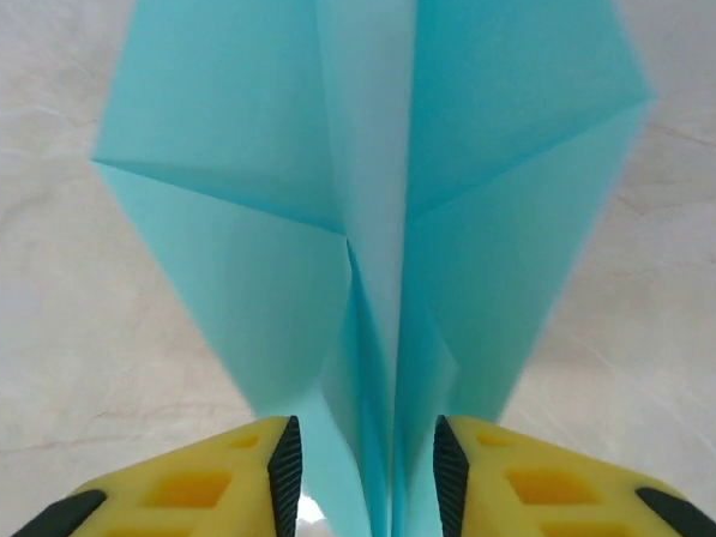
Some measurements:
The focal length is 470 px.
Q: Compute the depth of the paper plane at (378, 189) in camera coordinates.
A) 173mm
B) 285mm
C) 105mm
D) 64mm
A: C
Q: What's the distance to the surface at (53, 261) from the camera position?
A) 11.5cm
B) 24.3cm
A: A
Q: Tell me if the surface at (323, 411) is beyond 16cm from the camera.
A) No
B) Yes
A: A
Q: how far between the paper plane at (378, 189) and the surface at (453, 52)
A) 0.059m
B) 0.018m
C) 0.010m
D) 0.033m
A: D
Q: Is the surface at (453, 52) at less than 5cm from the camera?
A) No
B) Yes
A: A
